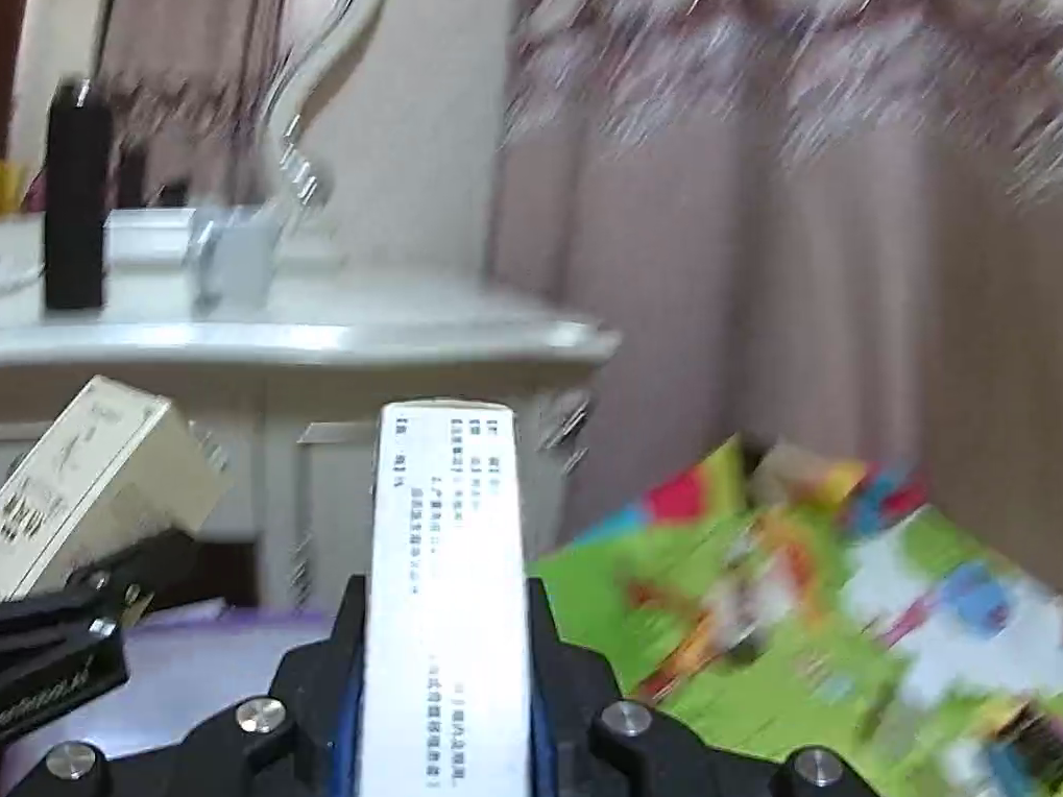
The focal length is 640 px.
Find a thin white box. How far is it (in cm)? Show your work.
Position in the image: (447, 663)
Edges: (367, 620), (526, 620)
Span in pixels = 526 - 367 = 159 px
Physical span ~ 2.5 cm
Distance = focal length * physical span / span in pixels = 640 * 2.5 / 159 = 10.1 cm
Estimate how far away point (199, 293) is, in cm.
56.4
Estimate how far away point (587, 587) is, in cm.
43.7
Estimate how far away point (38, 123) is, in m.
2.36
